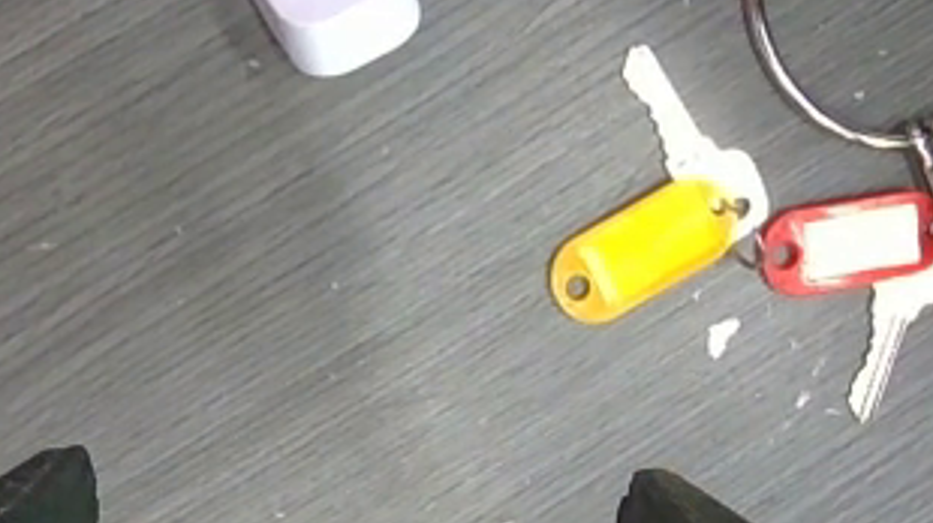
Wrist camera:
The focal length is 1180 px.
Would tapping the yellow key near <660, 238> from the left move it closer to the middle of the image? no
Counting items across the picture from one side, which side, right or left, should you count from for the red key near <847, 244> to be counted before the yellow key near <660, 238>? right
